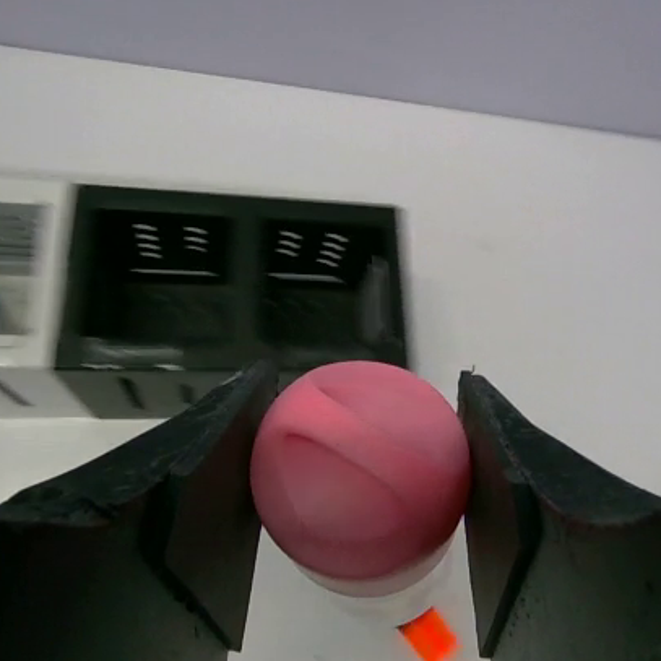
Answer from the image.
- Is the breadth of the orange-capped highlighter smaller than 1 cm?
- no
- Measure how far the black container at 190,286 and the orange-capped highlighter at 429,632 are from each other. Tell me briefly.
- Looks like 28.8 cm.
